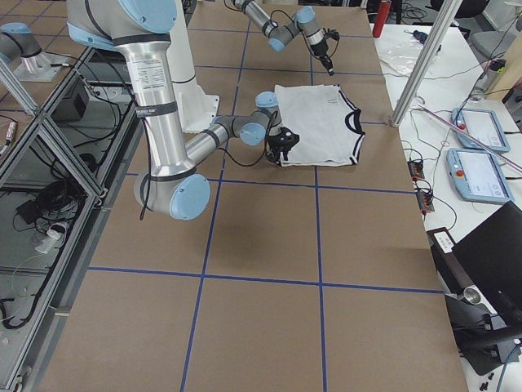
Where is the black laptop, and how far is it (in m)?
(491, 255), 0.866 m
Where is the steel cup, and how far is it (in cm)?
(472, 294), 105.3 cm
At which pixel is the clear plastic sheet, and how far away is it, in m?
(403, 55), 1.972 m
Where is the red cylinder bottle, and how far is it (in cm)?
(382, 14), 198.1 cm
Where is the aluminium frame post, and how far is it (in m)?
(448, 13), 1.014 m
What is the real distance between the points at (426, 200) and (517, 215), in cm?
50.5
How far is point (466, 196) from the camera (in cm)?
130.6
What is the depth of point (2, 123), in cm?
147.2
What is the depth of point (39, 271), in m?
1.78
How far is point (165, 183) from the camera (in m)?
0.70
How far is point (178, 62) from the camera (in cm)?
119.7
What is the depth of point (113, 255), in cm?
106.2
